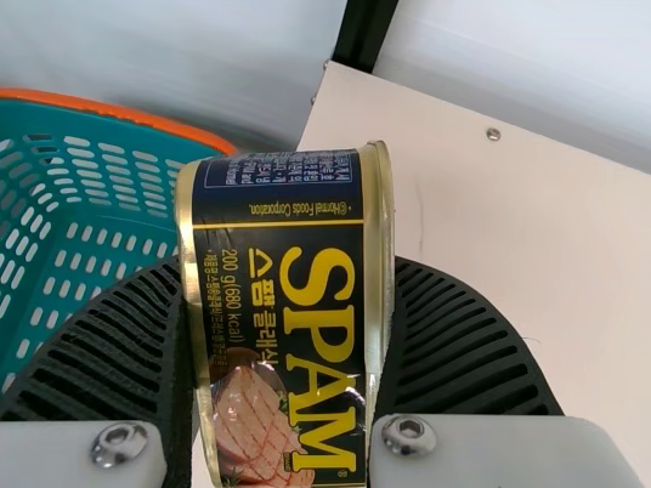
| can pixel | (279, 322) |
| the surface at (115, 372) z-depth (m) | 0.087 |
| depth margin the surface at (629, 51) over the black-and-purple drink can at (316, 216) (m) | not in frame |
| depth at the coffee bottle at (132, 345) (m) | not in view |
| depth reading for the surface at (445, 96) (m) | 0.499 |
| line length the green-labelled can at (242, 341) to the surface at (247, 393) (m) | not in frame |
